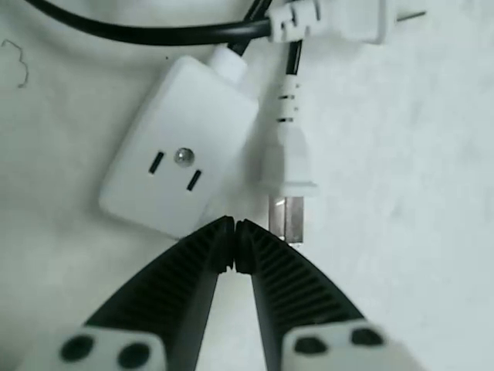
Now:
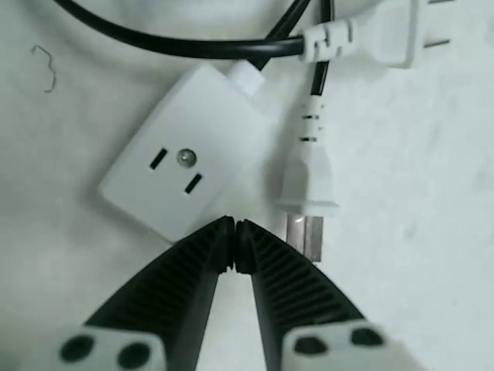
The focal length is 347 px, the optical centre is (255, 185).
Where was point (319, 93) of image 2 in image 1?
[294, 73]
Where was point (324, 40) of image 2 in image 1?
[291, 20]
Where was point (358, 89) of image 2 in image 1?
[334, 68]
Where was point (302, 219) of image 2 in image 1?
[283, 201]
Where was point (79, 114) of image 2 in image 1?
[55, 107]
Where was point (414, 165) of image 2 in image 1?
[394, 142]
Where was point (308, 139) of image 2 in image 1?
[284, 120]
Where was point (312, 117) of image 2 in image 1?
[288, 97]
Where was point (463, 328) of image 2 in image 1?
[452, 301]
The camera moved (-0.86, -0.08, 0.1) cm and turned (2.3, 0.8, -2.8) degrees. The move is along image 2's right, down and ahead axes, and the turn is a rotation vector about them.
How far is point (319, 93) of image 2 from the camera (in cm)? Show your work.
In image 1: (294, 73)
Lens distortion: small
With the camera's turn undone = (294, 73) rotated by (-2.3, -0.8, 2.8) degrees = (294, 90)
Disparity in x = 294 - 319 = -25 px
Pixels from centre = 294 - 255 = 39 px
Depth = (focal length * move right - pixels from centre * move ahead) / disparity = (347 * (-0.86) - 39 * 0.1) / (-25) = (-298.42 - 3.9) / (-25) = -302.32 / (-25) = 12.1 cm
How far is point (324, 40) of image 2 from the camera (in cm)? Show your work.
In image 1: (291, 20)
Lens distortion: small
With the camera's turn undone = (291, 20) rotated by (-2.3, -0.8, 2.8) degrees = (293, 39)
Disparity in x = 293 - 324 = -31 px
Pixels from centre = 293 - 255 = 38 px
Depth = (focal length * move right - pixels from centre * move ahead) / disparity = (347 * (-0.86) - 38 * 0.1) / (-31) = (-298.42 - 3.8) / (-31) = -302.22 / (-31) = 9.7 cm
